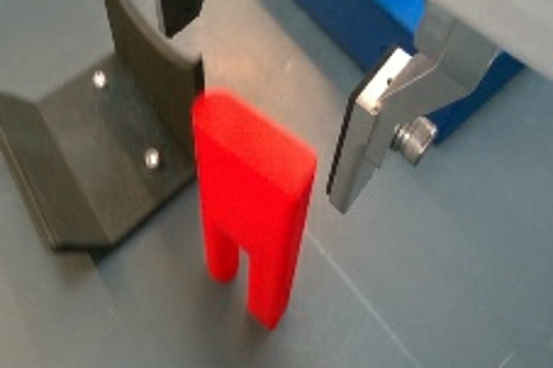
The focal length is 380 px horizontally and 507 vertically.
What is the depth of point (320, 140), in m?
0.280
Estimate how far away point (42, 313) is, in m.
0.219
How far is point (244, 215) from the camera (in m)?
0.163
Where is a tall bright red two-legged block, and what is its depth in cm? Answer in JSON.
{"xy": [254, 179], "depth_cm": 14.5}
